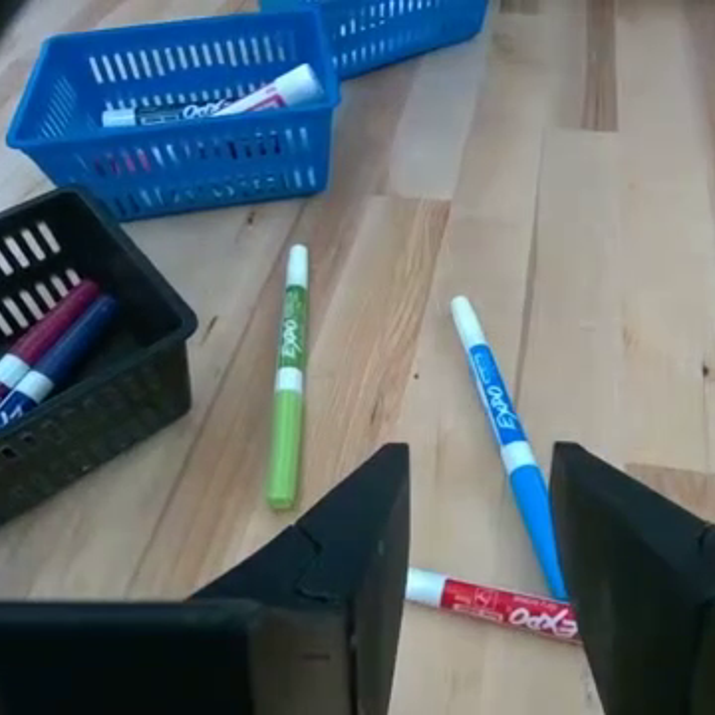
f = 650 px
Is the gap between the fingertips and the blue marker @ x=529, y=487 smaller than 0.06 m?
no
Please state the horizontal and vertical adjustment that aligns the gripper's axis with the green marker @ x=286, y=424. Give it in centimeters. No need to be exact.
The gripper should go 6 cm to the left and 5 cm down.
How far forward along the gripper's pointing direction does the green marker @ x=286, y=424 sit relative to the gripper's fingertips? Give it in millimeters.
Approx. 124 mm.
